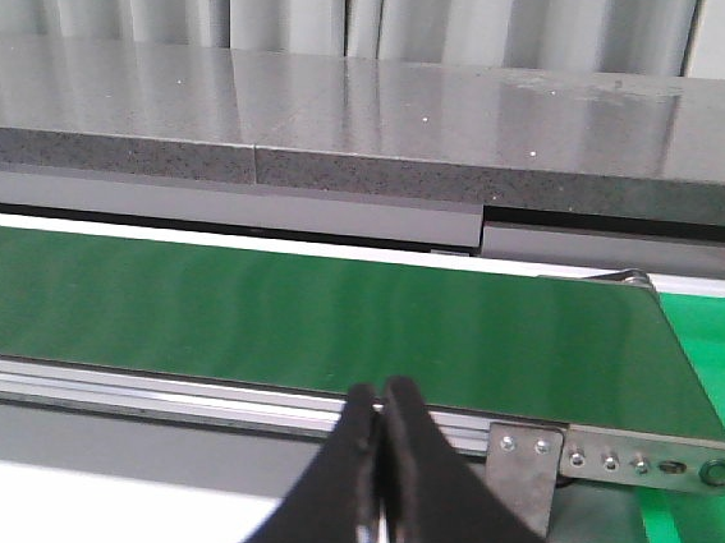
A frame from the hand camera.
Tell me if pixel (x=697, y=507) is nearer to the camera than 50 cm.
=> Yes.
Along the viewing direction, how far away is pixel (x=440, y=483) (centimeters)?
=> About 7.9 cm.
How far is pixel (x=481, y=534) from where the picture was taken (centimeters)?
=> About 6.8 cm.
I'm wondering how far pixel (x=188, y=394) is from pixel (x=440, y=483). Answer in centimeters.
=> About 26.6 cm.
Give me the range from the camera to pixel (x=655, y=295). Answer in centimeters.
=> About 41.1 cm.
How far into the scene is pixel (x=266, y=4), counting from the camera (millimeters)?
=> About 1212 mm.
